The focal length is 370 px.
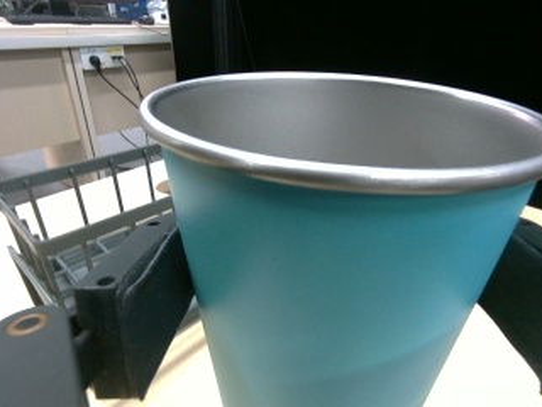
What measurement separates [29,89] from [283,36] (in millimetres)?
938

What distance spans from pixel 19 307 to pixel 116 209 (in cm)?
15.6

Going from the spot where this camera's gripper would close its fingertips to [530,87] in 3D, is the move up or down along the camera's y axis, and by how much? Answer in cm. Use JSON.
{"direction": "up", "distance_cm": 27.0}

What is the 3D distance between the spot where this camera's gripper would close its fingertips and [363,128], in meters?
0.04

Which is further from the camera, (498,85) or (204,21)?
(204,21)

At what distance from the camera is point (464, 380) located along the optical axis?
8.77 inches

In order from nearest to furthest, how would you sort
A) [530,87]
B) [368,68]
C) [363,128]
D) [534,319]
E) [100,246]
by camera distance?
[534,319] < [363,128] < [100,246] < [530,87] < [368,68]

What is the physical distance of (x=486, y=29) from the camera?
0.81 m

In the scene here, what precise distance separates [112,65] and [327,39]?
0.92 metres

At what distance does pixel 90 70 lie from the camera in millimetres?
1510

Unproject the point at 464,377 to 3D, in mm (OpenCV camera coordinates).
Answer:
(124, 112, 224)

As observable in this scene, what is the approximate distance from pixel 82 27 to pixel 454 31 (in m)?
1.32

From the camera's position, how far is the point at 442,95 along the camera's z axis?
0.10 meters

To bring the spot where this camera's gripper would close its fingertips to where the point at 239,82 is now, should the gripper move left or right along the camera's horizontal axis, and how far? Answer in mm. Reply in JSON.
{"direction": "left", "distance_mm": 28}

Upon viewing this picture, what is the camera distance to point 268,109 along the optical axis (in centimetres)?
11.2

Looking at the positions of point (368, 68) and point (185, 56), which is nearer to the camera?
point (368, 68)

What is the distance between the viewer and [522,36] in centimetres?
75.9

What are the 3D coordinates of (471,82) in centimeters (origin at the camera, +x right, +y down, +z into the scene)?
(49.9, -30.1, 87.0)

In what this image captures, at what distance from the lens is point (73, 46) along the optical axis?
1426 mm

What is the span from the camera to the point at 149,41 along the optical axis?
1.60m

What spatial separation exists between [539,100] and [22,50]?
159.4 cm

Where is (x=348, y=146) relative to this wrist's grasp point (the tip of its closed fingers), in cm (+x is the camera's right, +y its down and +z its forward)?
(0.6, -2.7, 0.9)

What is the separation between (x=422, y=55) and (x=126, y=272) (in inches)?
41.22

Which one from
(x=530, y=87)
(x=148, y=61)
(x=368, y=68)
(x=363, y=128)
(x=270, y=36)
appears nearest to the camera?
(x=363, y=128)

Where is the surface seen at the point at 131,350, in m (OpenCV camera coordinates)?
(-0.026, 0.028, 0.071)

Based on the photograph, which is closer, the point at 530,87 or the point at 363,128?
the point at 363,128

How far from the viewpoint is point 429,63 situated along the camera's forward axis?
930mm
